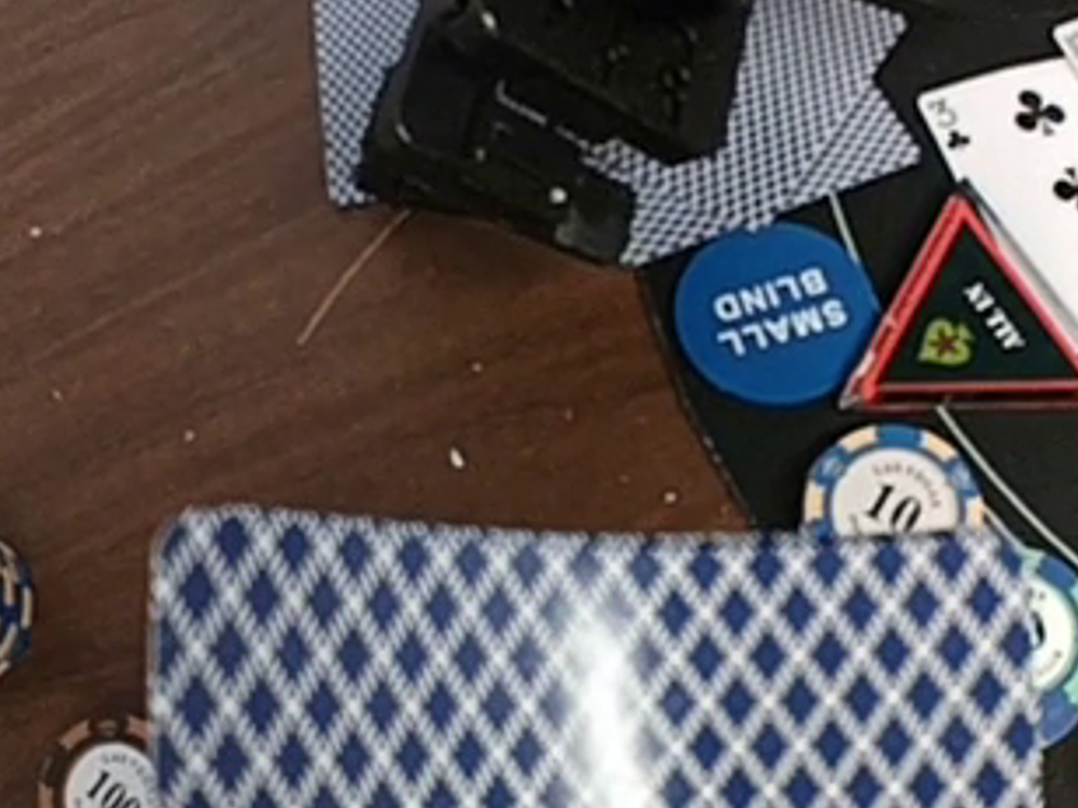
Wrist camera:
**Planning a pinch grasp: is the blue button narrower than the 8.7 centimetres finger gap?**
yes

